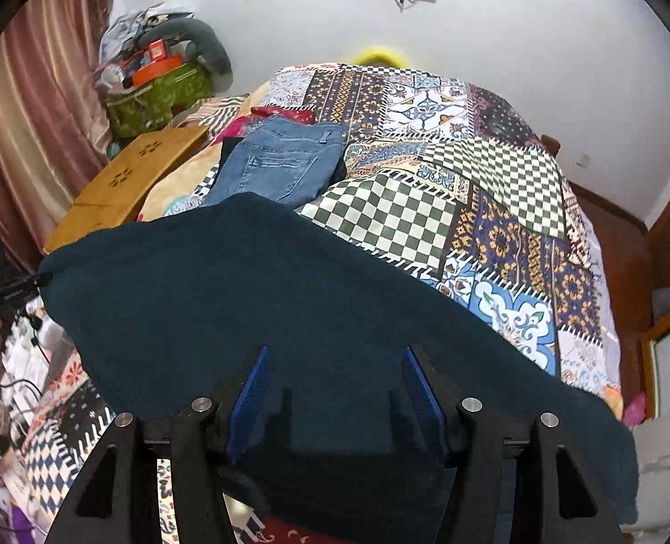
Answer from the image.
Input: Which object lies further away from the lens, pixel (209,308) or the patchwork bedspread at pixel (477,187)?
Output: patchwork bedspread at pixel (477,187)
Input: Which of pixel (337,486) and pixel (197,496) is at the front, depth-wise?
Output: pixel (197,496)
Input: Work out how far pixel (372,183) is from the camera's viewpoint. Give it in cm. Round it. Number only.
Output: 31
